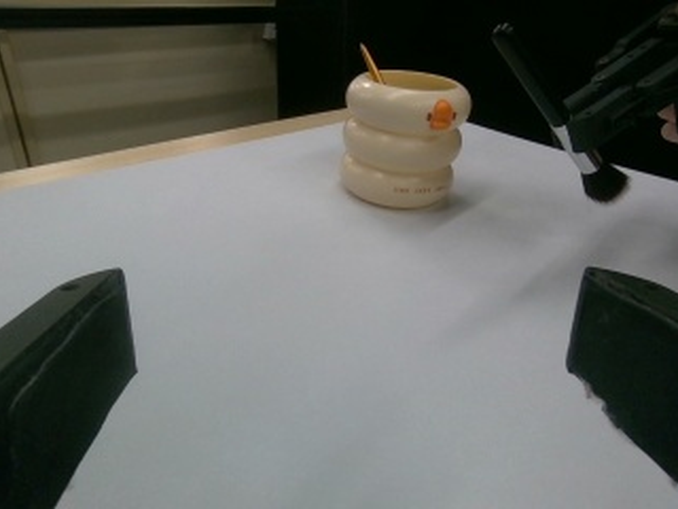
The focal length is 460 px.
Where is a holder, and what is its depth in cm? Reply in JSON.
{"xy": [405, 136], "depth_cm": 35.9}
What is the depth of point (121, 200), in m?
0.378
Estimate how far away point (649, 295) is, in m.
0.078
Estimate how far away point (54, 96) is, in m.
1.354
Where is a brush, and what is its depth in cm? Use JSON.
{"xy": [554, 104], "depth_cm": 25.9}
